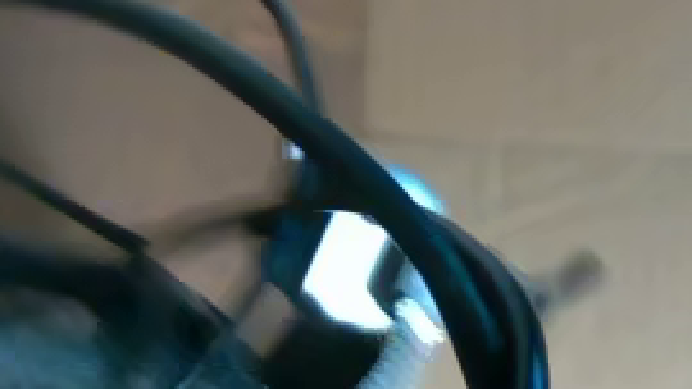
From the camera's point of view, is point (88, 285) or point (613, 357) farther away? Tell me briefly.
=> point (613, 357)
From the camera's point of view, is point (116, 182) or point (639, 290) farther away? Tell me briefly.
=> point (639, 290)
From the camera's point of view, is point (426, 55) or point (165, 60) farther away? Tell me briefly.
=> point (426, 55)
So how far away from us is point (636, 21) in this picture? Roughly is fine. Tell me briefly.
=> 31 in, roughly.
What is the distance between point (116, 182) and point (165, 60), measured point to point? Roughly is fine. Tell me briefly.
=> Around 4 in.
